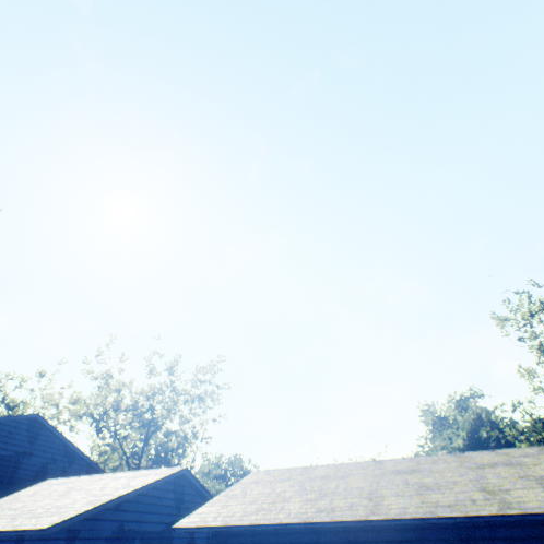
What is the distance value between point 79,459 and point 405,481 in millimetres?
20198

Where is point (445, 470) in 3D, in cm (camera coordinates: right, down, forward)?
(577, 670, 1163)

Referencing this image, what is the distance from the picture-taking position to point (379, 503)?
9.33m

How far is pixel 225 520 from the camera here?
958 cm

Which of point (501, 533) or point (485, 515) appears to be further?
point (501, 533)

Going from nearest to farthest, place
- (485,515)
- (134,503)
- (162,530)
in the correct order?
(485,515)
(134,503)
(162,530)

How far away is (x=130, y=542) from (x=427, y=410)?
80607 millimetres

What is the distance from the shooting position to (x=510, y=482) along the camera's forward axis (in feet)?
31.4

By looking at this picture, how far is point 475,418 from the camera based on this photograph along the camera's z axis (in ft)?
218

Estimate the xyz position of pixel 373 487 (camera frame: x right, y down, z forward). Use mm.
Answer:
(3137, 6817, 10775)

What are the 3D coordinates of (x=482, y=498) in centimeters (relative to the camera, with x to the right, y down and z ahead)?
(523, 571, 867)

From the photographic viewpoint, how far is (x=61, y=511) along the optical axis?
966 cm

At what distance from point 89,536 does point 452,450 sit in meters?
69.6

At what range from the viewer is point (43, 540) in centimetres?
947

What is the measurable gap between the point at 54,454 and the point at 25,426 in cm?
262

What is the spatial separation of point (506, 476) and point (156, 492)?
12.1 m

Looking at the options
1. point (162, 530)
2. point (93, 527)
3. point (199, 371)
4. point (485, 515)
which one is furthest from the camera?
point (199, 371)

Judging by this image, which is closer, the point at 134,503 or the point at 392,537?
the point at 392,537

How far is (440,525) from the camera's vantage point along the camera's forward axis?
8.85 metres

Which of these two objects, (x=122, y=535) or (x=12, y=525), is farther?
(x=122, y=535)

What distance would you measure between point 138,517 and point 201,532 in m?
4.73

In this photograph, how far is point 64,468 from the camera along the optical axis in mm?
20241

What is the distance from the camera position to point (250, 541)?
32.7 feet
